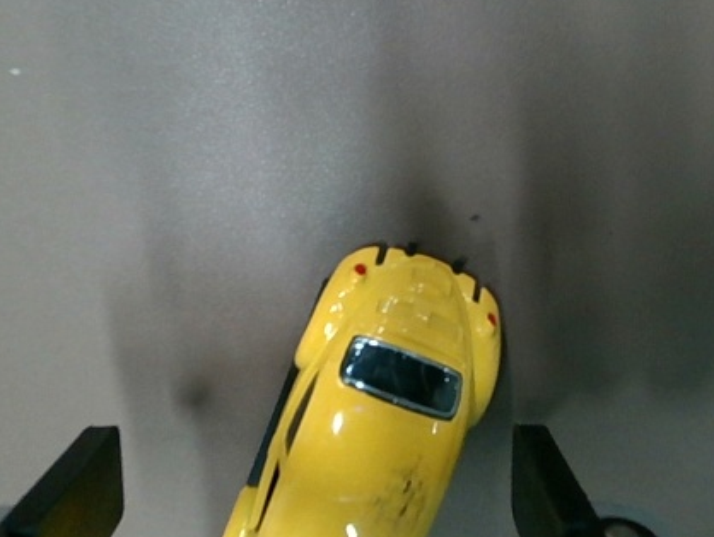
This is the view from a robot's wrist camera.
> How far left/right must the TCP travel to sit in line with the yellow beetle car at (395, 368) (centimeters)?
Right 1.7cm
